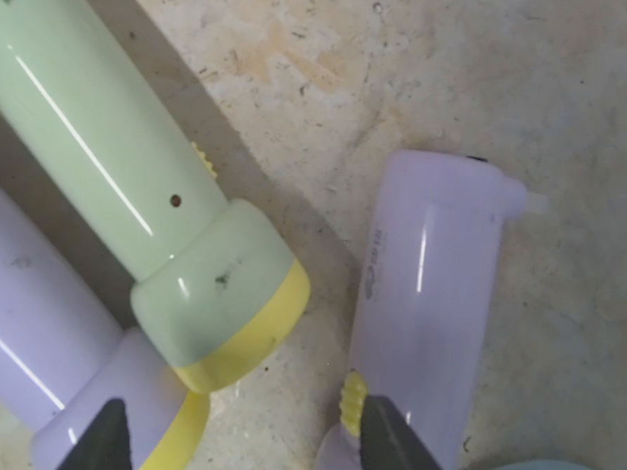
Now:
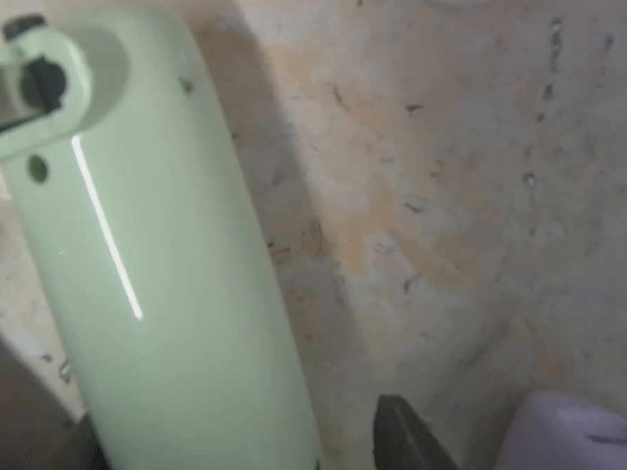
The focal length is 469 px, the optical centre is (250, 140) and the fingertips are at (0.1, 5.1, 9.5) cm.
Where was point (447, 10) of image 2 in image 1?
out of view
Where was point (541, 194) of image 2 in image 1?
[388, 17]
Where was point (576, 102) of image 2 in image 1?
out of view
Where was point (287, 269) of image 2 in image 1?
[217, 86]
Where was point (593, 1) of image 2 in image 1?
out of view
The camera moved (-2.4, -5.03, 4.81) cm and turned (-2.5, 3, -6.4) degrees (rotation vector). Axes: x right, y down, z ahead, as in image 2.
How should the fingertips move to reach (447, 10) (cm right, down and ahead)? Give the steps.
Same point in image 1: out of view, so can't triangulate
Depth by eye ≈ 9.7 cm
Right of the camera ≈ 4.1 cm
Down from the camera ≈ -2.5 cm
From the fingertips = (right, down, depth) - fingertips = (4.1, -2.5, 9.7) - (0.1, 5.1, 9.5) = (4.0, -7.6, 0.2) cm
Would closing now pinch that exact spot? no
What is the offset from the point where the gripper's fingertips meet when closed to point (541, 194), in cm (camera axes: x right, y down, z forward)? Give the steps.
Same point in image 1: (388, 17)
Lens distortion: small, but non-square pixels can throw off triangulation
Depth by eye ≈ 10.4 cm
Right of the camera = (x - centre x) * depth / focal length = (541 - 250) * 10.4 / 469 = 6.5 cm
Down from the camera = (y - centre y) * depth / focal length = (194 - 140) * 10.4 / 469 = 1.2 cm
From the fingertips = (right, down, depth) - fingertips = (6.5, 1.2, 10.4) - (0.1, 5.1, 9.5) = (6.4, -3.9, 0.9) cm
Would closing now pinch that exact spot? no
